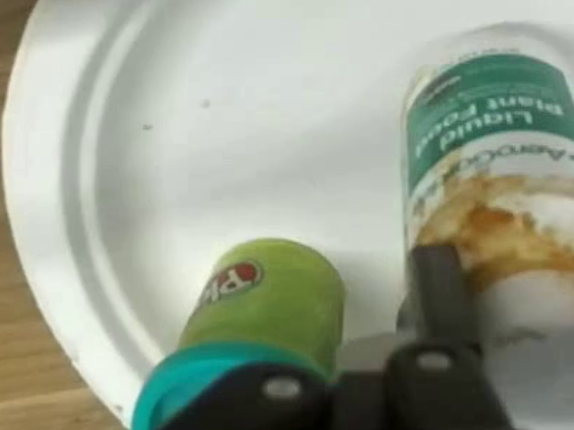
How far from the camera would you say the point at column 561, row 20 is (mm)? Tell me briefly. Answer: The point at column 561, row 20 is at a depth of 231 millimeters.
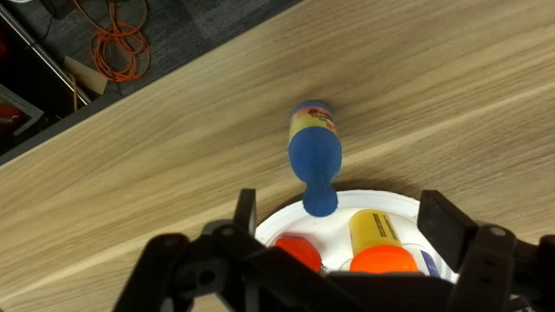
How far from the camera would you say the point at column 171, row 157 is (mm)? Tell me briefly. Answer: The point at column 171, row 157 is at a depth of 271 millimeters.
